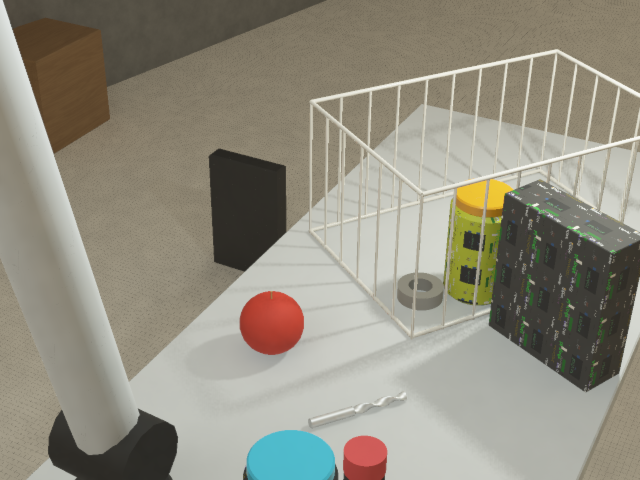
Question: What's the range from the camera to the jar at column 471, row 241?
Answer: 131 centimetres

Question: Is the spot at column 404, row 447 less than 70 centimetres out from the lens? Answer yes or no.
Answer: no

Question: how much farther is the spot at column 270, row 266 compared to the spot at column 318, row 462
Answer: 53 centimetres

Question: Measure the box at column 565, row 283 to the spot at column 243, row 336, straight line.
Answer: 39 centimetres

Question: depth check: the spot at column 68, row 415 beyond the spot at column 243, row 336? Answer yes or no.
Answer: no

Question: How far is the box at column 565, row 283 from me, looking through this camera?
Answer: 119 centimetres

Question: For this image, is the camera closer to the spot at column 155, row 28 or not, when compared with the spot at column 606, row 348? Answer yes or no.
Answer: no

Question: What is the direct line distance between the spot at column 270, row 266 and the jar at column 471, row 241?
Answer: 29 centimetres

